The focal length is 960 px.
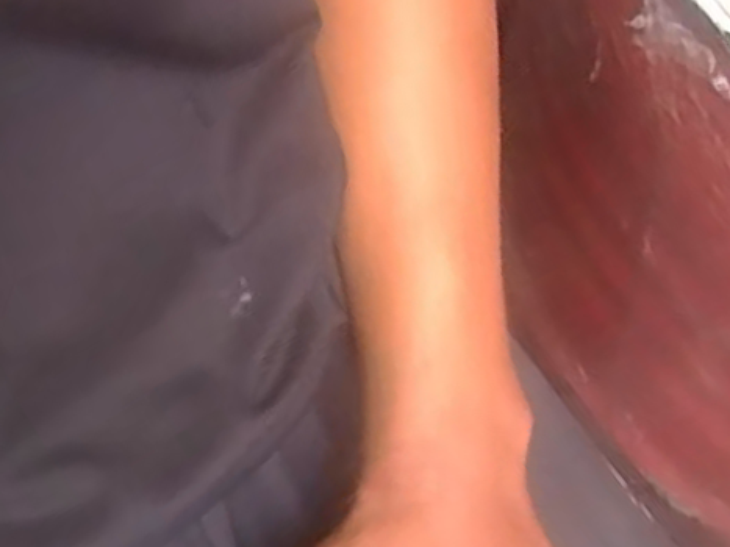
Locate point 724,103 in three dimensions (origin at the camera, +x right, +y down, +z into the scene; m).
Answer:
(0.117, -0.055, 0.301)

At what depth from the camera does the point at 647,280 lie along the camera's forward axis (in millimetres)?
415

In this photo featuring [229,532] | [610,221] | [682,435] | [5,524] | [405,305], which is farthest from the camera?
[682,435]

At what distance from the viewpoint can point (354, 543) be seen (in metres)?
0.276

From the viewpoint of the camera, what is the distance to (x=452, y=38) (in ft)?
1.054

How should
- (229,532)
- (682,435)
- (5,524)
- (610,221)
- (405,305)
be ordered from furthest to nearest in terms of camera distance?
(682,435)
(610,221)
(229,532)
(405,305)
(5,524)

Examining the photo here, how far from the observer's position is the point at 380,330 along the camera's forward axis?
11.78 inches

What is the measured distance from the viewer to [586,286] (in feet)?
1.551

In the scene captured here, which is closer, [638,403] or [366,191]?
[366,191]

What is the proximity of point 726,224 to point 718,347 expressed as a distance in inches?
3.06

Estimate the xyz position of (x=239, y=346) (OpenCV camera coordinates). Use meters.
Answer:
(-0.039, 0.023, 0.307)

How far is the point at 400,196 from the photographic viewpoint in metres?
0.306

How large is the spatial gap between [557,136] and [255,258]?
187 mm

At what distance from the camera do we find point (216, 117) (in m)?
0.290

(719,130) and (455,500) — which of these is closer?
(455,500)

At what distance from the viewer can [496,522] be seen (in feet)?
0.932

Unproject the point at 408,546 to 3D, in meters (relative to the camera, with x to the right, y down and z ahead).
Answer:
(0.013, 0.076, 0.271)

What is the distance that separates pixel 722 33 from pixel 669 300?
0.152m

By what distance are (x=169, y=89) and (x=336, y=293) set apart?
0.299 feet

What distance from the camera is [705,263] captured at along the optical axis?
36.9 centimetres

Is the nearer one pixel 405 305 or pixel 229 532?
pixel 405 305

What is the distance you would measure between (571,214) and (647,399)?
0.360 ft

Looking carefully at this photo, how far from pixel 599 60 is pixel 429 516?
0.194 m
